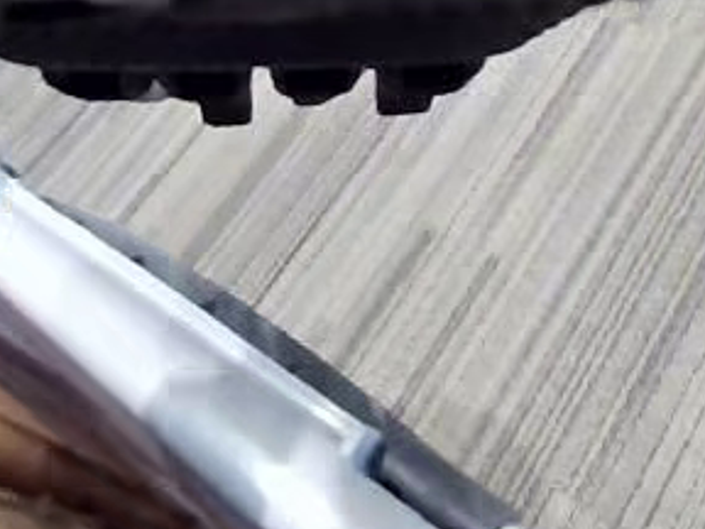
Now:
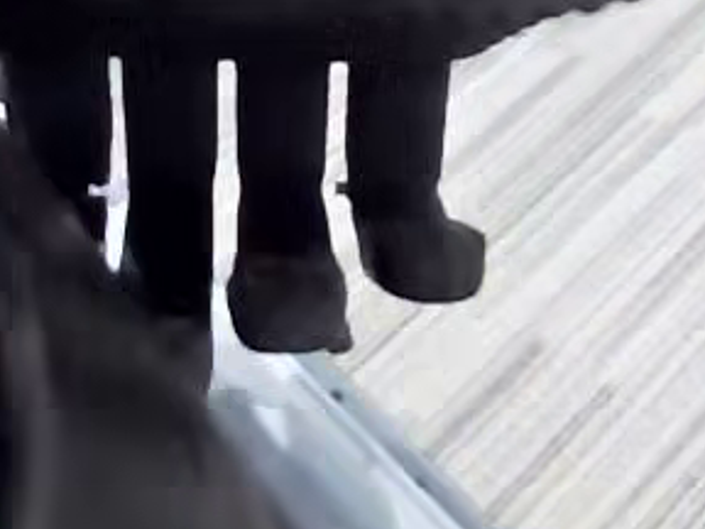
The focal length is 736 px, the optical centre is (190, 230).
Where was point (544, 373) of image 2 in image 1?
[437, 256]
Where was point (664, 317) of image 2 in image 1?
[532, 185]
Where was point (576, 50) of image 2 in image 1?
out of view
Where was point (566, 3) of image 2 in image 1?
on the gripper
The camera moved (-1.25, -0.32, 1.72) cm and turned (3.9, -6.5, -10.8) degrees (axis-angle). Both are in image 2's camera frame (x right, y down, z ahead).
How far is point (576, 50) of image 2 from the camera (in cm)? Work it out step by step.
Same point in image 1: out of view, so can't triangulate
Estimated depth ~ 93.9 cm
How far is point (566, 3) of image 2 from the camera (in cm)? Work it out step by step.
Same point in image 1: it moves with the camera, so can't triangulate
Estimated depth ~ 7.4 cm
